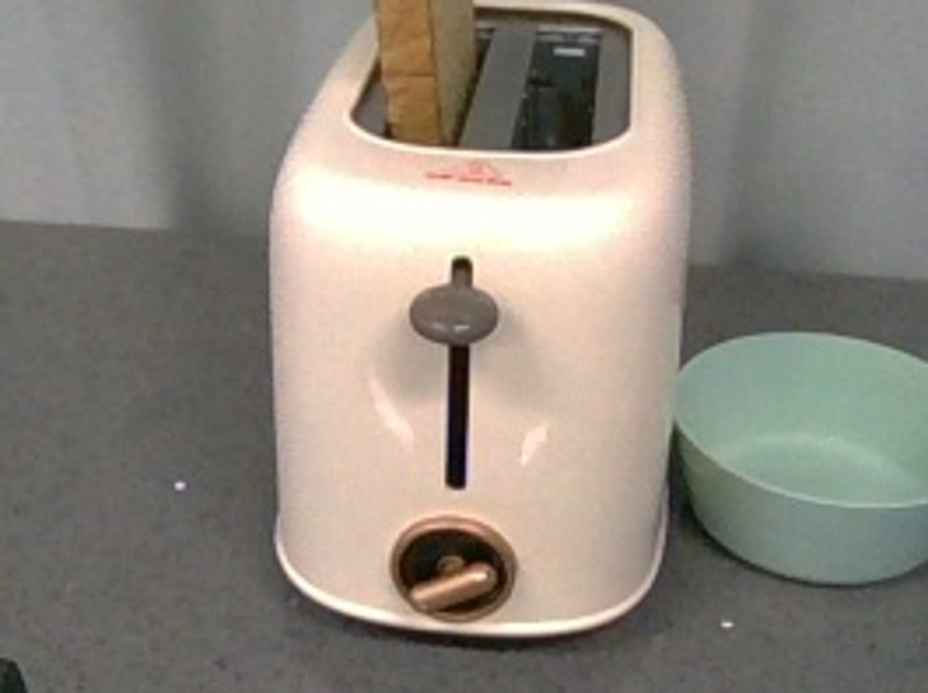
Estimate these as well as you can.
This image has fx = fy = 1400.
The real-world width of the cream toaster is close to 12.0 cm.
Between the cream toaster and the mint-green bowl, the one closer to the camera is the cream toaster.
